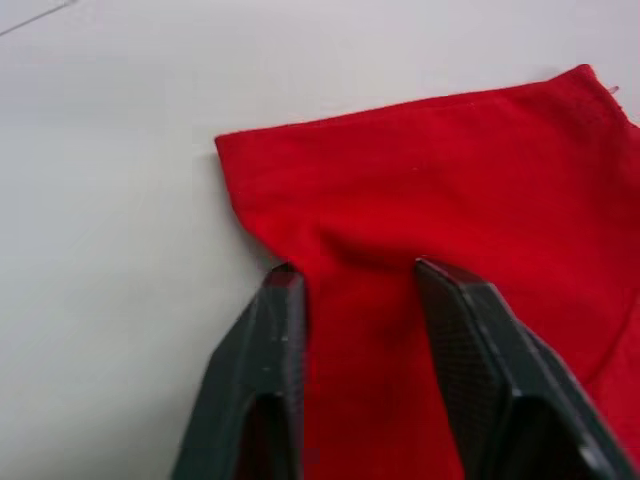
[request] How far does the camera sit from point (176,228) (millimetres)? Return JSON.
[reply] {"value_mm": 102}
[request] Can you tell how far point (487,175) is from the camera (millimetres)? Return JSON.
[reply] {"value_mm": 119}
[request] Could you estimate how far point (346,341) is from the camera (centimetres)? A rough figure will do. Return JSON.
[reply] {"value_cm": 9}
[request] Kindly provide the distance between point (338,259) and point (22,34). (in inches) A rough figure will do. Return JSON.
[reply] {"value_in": 5}
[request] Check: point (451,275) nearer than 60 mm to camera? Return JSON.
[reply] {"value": false}
